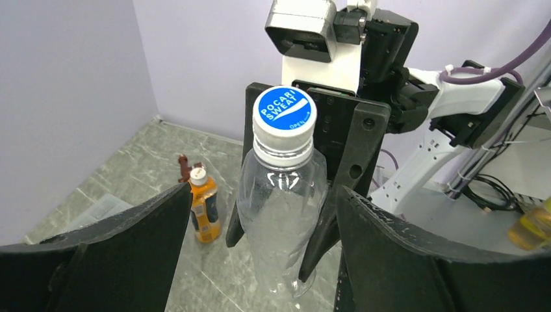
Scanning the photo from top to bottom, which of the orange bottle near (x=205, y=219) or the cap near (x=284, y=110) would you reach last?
The orange bottle.

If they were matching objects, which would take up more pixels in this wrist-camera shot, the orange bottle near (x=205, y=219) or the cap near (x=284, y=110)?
The cap.

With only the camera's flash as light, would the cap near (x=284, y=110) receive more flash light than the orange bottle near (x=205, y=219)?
Yes.

